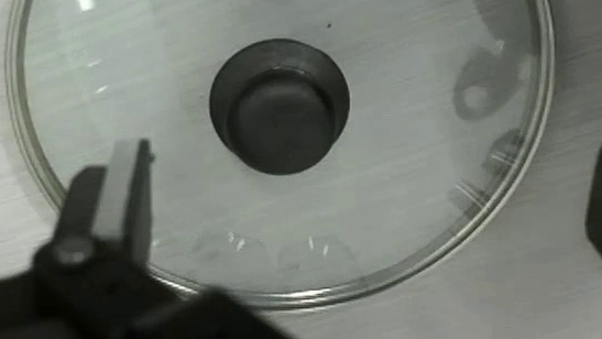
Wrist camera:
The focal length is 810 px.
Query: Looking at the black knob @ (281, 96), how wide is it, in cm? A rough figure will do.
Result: 5cm
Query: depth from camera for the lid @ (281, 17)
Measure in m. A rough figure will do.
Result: 0.37m
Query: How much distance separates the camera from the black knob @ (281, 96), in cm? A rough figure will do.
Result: 32cm
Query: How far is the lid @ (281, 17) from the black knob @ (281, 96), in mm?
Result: 66mm
